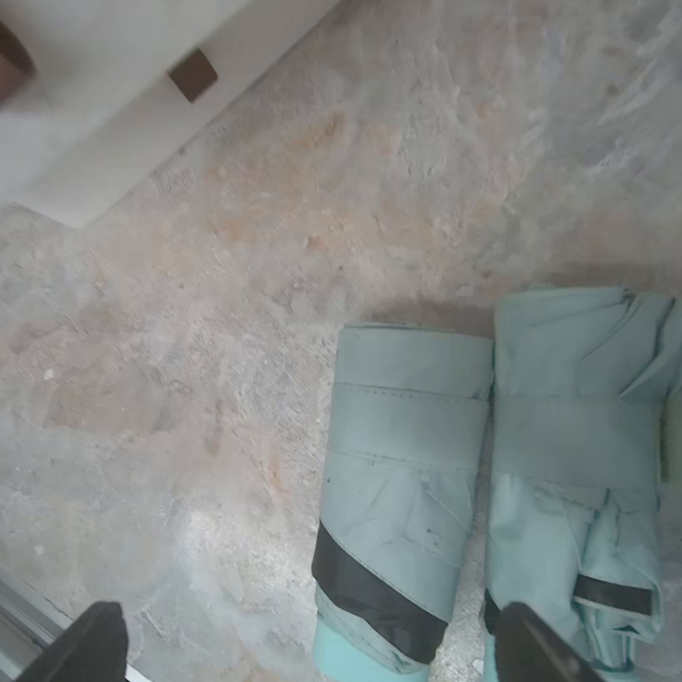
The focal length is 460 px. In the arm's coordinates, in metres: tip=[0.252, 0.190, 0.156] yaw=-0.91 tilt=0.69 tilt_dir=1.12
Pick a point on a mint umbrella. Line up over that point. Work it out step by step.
Mint umbrella: pixel (403, 464)
Where the gripper would land: (399, 517)
Offset right in the picture ≈ 0.002 m
Offset up in the picture ≈ 0.021 m
Picture right, in the arm's axes = (cos(yaw), sin(yaw)) = (cos(-0.91), sin(-0.91)) = (0.614, -0.790)
Picture up, in the arm's axes = (-sin(yaw), cos(yaw)) = (0.790, 0.614)
Move = offset right × picture right + offset up × picture up = 0.002 × (0.614, -0.790) + 0.021 × (0.790, 0.614) = (0.018, 0.011) m
Goal = tip + move = (0.252, 0.190) + (0.018, 0.011) = (0.270, 0.201) m
Distance to move = √(0.018² + 0.011²) = 0.021 m
Lined up to begin with (within 0.02 m)? 0.021 ≥ 0.02, so no
